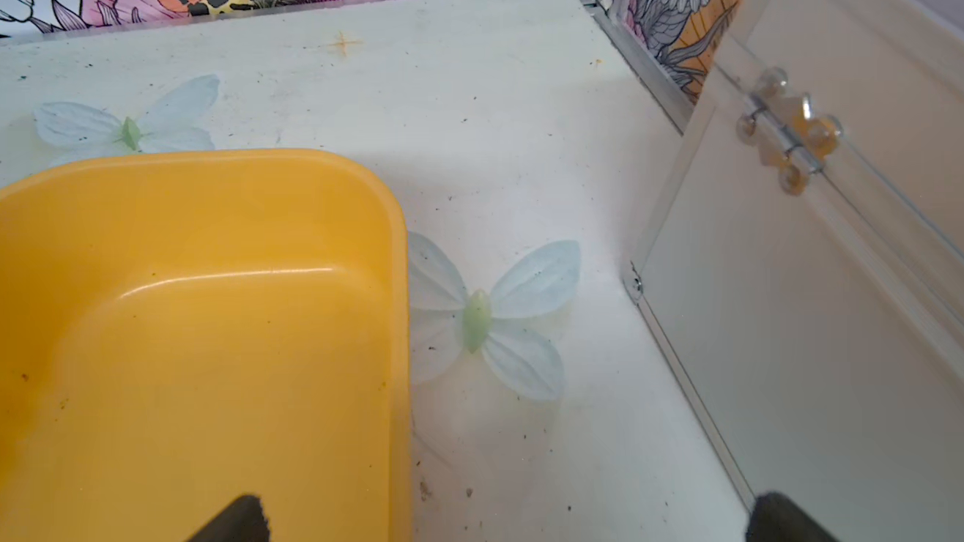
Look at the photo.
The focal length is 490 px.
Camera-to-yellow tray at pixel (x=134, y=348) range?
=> About 21.4 cm.
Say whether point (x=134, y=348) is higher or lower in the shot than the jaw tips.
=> In the shot, point (x=134, y=348) appears higher than the jaw tips.
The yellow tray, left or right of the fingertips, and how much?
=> About 16.1 cm to the left, I think.
